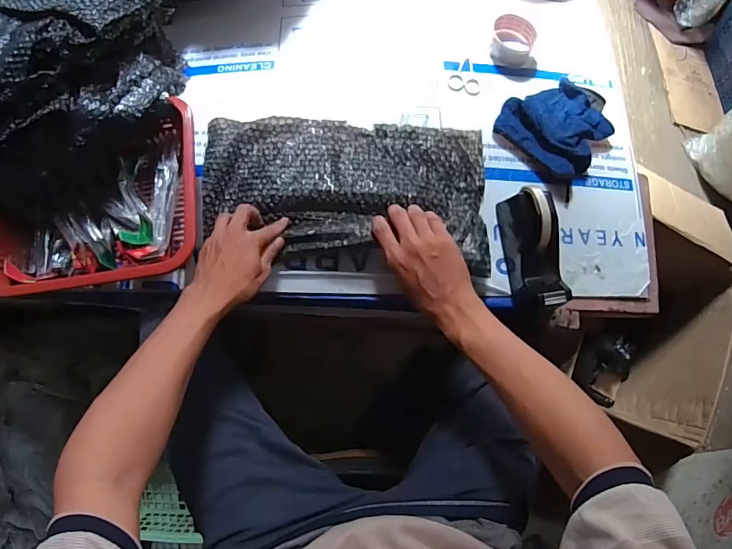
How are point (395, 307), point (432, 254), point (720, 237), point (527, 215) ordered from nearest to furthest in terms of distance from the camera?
point (432, 254), point (527, 215), point (395, 307), point (720, 237)

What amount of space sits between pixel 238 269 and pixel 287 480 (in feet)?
0.809

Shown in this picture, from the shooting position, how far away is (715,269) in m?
0.823

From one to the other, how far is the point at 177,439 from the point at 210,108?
0.486m

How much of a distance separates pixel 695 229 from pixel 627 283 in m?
0.315

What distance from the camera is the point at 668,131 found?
4.242ft

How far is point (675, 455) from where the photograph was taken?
801 millimetres

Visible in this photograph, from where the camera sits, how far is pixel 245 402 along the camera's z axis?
0.578 metres

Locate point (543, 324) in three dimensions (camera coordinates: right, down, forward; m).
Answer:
(0.273, 0.074, 0.701)

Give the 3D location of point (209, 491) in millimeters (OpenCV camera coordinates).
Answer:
(-178, 254, 501)

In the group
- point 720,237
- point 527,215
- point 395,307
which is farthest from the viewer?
point 720,237

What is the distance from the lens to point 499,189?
0.670 metres

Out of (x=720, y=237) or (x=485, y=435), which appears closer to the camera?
(x=485, y=435)

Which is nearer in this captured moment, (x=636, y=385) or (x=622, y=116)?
(x=622, y=116)

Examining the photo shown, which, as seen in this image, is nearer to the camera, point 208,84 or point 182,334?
point 182,334

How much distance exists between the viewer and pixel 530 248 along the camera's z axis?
60.1 centimetres

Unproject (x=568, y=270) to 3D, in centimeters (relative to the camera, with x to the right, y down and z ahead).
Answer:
(29.7, -0.7, 66.4)

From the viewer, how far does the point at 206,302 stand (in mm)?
483

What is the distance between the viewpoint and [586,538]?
0.299m

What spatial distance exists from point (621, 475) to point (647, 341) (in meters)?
0.834

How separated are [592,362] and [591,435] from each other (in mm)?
807

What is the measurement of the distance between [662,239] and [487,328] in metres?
0.601

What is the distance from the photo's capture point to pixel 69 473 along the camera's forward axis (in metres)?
0.307
